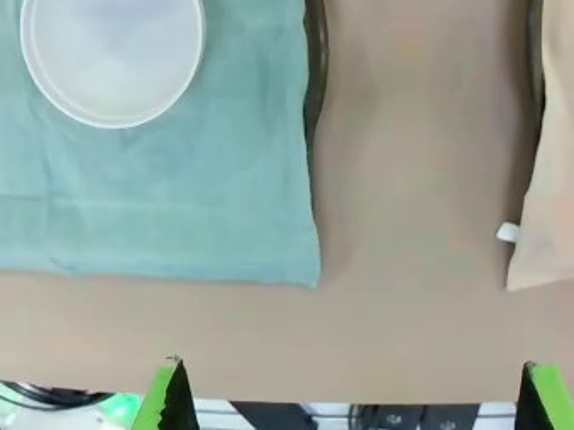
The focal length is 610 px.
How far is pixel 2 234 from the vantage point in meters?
0.45

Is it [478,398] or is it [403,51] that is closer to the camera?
[403,51]

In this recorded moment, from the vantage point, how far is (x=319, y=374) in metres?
0.48

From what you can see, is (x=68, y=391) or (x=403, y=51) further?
(x=68, y=391)

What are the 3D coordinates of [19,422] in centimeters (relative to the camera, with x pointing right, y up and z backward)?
(-33.9, -25.7, -69.5)

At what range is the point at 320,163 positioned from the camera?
0.41 metres

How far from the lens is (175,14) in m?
0.34

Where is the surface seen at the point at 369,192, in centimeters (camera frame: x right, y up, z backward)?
(5.5, 1.5, -40.9)

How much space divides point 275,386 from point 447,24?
1.024ft

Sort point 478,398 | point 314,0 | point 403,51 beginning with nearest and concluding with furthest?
1. point 314,0
2. point 403,51
3. point 478,398

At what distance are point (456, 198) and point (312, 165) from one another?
9.9cm

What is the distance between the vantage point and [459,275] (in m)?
0.43

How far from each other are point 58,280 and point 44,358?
0.09 m

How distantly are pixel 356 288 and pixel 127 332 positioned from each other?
19.4cm

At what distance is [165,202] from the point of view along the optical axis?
42.2 cm

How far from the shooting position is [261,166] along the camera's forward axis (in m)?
0.40

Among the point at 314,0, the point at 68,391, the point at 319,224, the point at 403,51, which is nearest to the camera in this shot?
the point at 314,0

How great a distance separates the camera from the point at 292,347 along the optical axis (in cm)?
47.4

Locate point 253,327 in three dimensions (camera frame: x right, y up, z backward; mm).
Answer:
(-27, -87, -472)

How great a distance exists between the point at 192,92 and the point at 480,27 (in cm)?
18.6

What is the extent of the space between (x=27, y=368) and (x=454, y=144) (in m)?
0.42

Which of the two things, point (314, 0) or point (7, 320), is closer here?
point (314, 0)

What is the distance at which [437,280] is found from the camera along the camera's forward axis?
431 millimetres
